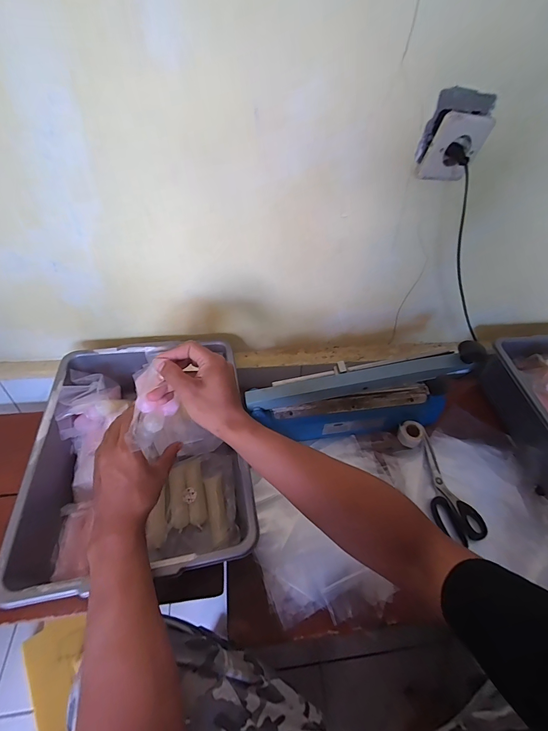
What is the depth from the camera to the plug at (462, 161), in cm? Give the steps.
Edges: (455, 142), (475, 341)
True span across the line of sight ≈ 33.5 cm
Span in the image = √((475 − 455)² + (341 − 142)²) = 200 px
Focal length ≈ 320 px
Depth = focal length × true span / span in the image = 320 × 33.5 / 200 = 53.6 cm
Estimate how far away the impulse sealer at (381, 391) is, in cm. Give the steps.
Edges: (244, 400), (487, 356)
True span across the line of sight ≈ 45.0 cm
Span in the image = √((487 − 244)² + (400 − 356)²) = 247 px
Depth = focal length × true span / span in the image = 320 × 45.0 / 247 = 58.3 cm
